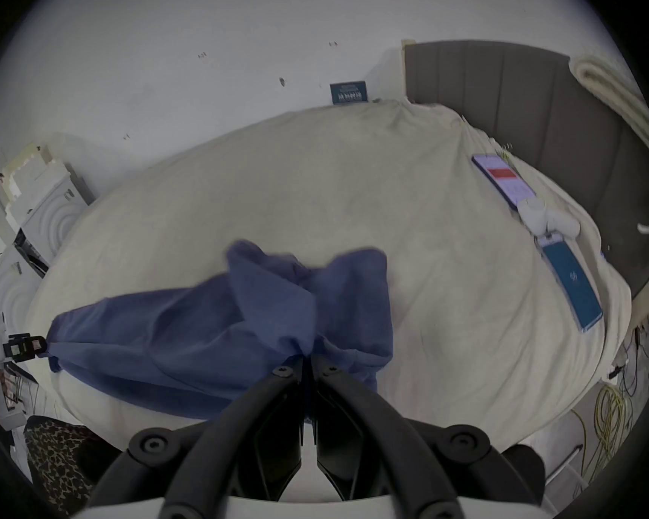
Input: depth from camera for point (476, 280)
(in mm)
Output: 196 mm
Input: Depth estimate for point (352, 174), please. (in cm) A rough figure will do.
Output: 35 cm
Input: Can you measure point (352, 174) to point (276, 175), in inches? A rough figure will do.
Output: 6 in
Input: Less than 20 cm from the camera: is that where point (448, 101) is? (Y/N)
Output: N
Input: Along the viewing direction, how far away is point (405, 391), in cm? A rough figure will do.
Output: 15 cm
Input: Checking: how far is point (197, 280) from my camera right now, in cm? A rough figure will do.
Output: 25 cm
